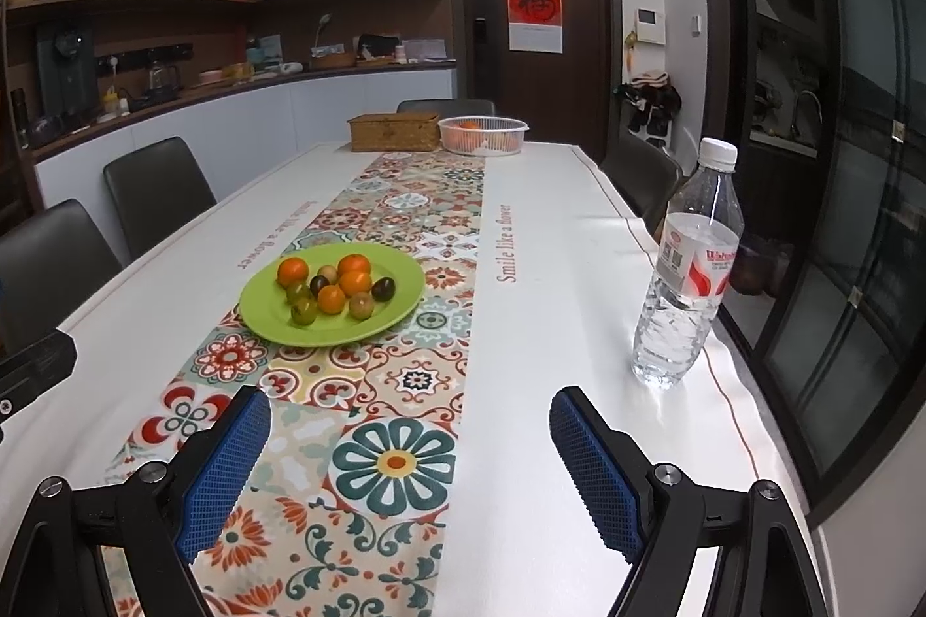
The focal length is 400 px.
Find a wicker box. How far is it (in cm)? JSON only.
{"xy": [402, 131], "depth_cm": 111.1}
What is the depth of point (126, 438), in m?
0.286
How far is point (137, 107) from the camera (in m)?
1.316
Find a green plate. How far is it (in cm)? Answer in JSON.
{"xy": [264, 308], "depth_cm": 44.8}
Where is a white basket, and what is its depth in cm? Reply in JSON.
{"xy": [475, 133], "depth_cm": 101.7}
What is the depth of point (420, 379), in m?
0.357
